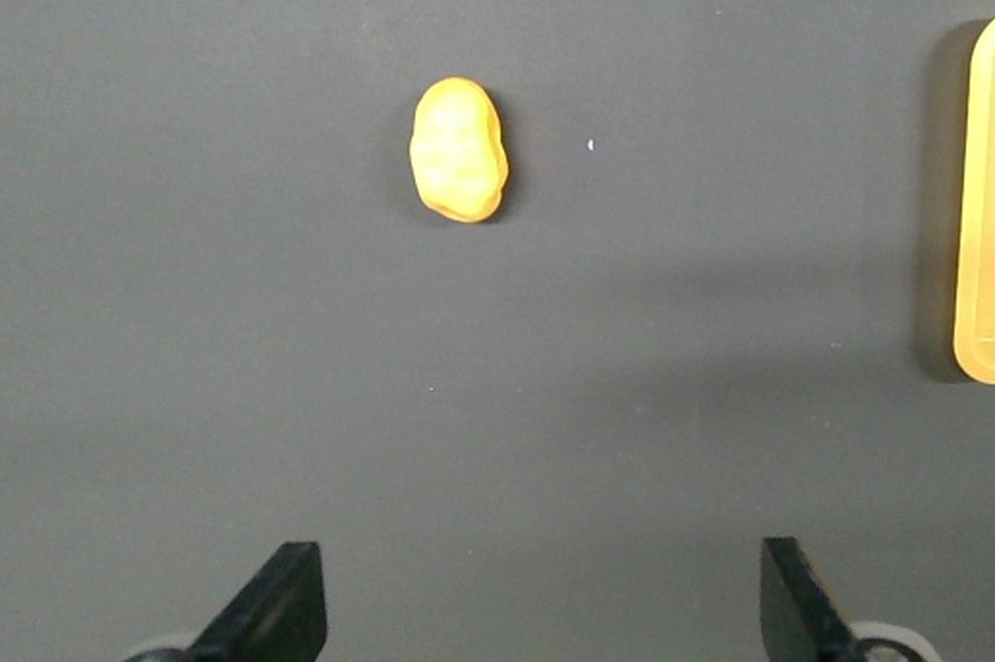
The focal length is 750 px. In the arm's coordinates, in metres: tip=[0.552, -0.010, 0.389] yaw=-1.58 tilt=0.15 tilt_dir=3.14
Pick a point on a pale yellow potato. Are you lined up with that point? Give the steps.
Pale yellow potato: pixel (458, 161)
Going straight down, the gripper lands at: (576, 262)
Error right in the picture ≈ -0.074 m
Error up in the picture ≈ 0.077 m
Picture right, in the arm's axes = (cos(yaw), sin(yaw)) = (cos(-1.58), sin(-1.58)) = (-0.009, -1.000)
Picture up, in the arm's axes = (-sin(yaw), cos(yaw)) = (1.000, -0.009)
Move = error right × picture right + error up × picture up = -0.074 × (-0.009, -1.000) + 0.077 × (1.000, -0.009) = (0.078, 0.073) m
New position = tip + move = (0.552, -0.010) + (0.078, 0.073) = (0.630, 0.063) m
Length of the move = √(0.078² + 0.073²) = 0.107 m
Lined up (within 0.02 m)? 0.107 ≥ 0.02, so no
